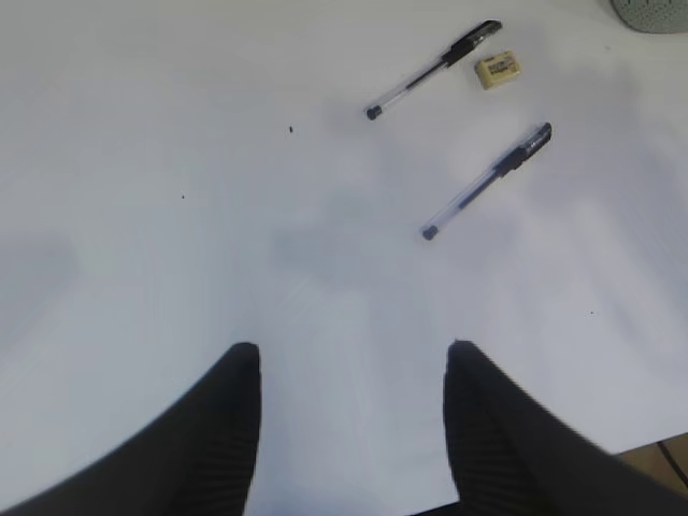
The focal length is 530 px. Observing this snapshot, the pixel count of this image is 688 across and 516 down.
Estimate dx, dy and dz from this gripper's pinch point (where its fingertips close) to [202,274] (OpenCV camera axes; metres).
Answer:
(-0.092, -0.010, 0.212)

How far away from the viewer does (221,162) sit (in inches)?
13.87

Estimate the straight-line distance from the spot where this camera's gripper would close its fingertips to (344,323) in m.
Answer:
0.234

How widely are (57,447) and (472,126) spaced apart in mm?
353

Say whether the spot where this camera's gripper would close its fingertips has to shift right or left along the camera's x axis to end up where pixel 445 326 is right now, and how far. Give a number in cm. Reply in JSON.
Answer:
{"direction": "right", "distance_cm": 7.0}

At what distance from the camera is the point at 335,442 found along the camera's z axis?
1.100ft

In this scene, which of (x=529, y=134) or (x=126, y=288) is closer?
(x=126, y=288)

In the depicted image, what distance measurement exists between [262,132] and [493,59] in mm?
201

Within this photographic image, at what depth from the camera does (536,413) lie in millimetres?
87

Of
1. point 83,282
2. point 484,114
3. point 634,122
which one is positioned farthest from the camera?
point 634,122

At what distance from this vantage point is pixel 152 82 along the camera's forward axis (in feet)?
1.148

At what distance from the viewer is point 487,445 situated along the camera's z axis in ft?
0.298

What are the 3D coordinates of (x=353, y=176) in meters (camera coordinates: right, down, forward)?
(0.006, -0.046, 0.379)

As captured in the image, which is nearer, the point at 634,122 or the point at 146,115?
the point at 146,115

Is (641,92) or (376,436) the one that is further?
(641,92)

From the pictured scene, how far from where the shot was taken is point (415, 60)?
0.417 m

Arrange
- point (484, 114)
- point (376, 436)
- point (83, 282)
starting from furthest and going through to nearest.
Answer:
point (484, 114)
point (376, 436)
point (83, 282)

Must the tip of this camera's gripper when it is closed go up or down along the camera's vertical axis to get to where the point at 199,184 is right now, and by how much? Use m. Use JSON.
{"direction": "up", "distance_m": 0.068}

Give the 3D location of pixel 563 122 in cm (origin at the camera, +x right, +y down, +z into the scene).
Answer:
(18.5, -10.0, 44.9)

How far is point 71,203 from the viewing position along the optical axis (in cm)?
31.9

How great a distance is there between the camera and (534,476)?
0.070 meters

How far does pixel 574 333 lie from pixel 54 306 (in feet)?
1.176

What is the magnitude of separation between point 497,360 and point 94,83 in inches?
13.01

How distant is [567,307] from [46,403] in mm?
357

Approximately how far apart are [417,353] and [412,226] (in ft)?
0.296

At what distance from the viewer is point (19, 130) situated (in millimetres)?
320

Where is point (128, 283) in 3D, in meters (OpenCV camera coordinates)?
(-0.130, 0.026, 0.319)
